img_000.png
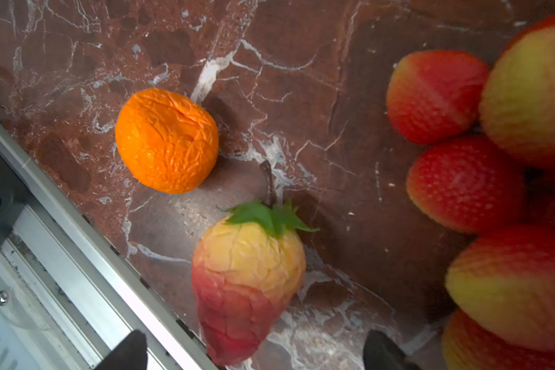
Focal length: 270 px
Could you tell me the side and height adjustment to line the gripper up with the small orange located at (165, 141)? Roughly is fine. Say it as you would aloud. Left one inch, up two inches.
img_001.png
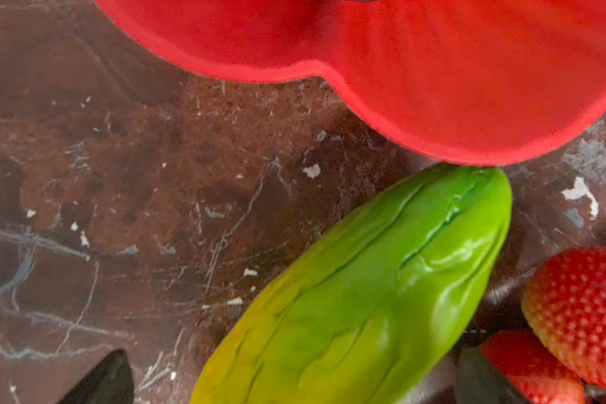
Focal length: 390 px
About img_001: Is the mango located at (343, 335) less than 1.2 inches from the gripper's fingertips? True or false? True.
